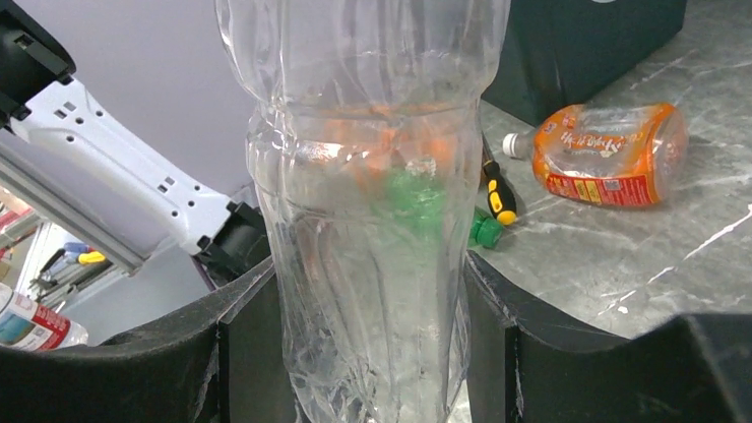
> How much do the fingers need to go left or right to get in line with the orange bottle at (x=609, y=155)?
Right: 22.6 cm.
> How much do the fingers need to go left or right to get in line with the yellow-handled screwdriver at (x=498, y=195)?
Right: 12.1 cm.
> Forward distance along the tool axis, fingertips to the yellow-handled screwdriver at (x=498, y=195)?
25.2 cm.
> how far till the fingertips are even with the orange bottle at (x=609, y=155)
25.3 cm.
